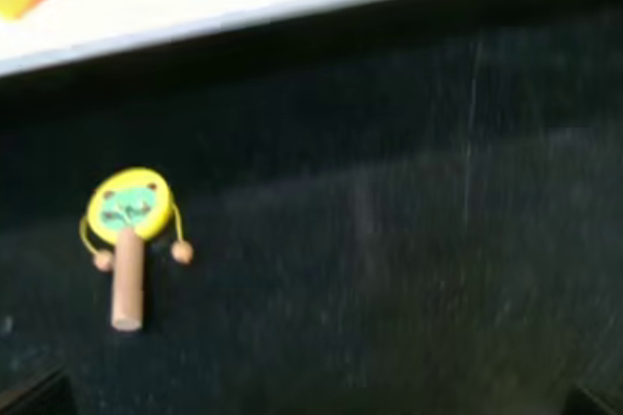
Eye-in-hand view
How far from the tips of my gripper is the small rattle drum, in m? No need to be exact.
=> Close to 0.21 m.
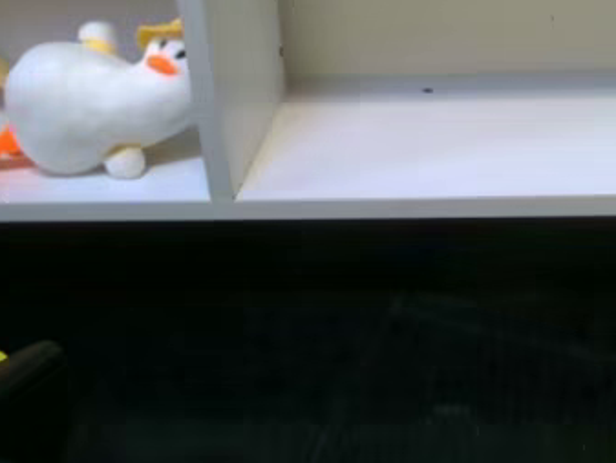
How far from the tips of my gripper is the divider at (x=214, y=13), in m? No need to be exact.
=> Close to 0.23 m.
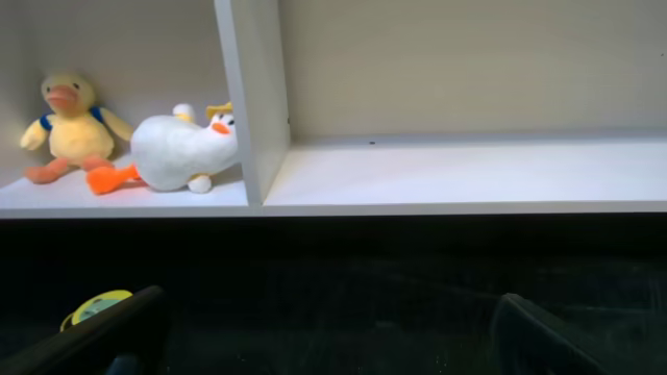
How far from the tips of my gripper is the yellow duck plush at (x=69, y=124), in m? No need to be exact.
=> Close to 0.44 m.
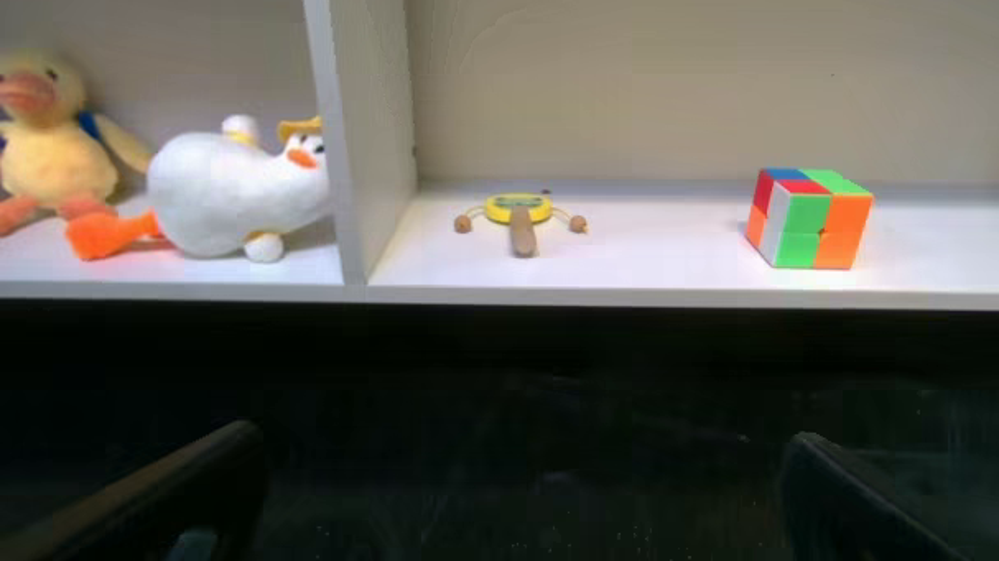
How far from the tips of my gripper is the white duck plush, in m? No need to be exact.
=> Close to 0.28 m.
